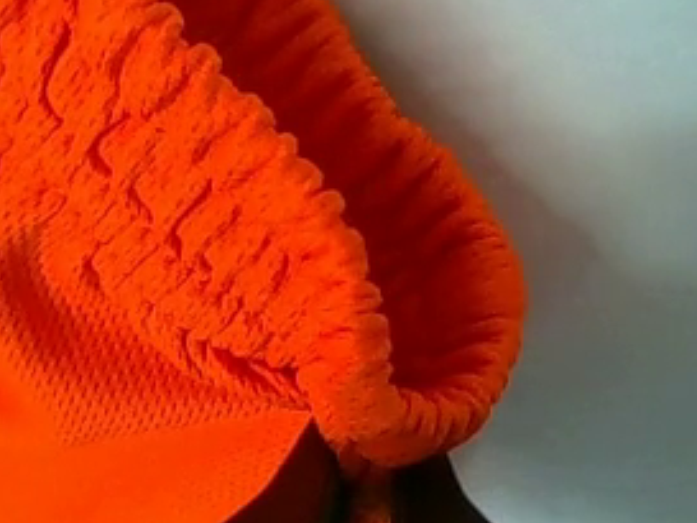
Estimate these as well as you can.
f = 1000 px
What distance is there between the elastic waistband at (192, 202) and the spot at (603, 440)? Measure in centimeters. approximately 6.5 cm
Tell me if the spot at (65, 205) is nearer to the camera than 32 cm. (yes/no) yes
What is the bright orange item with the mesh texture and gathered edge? A piece of mesh fabric
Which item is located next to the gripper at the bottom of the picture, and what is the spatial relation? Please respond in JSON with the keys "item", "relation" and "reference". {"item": "orange fabric", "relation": "next to", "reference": "gripper"}
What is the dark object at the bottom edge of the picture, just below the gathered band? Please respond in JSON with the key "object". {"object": "gripper"}
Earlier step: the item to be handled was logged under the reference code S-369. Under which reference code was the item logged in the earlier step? The item was logged under the reference code S-369.
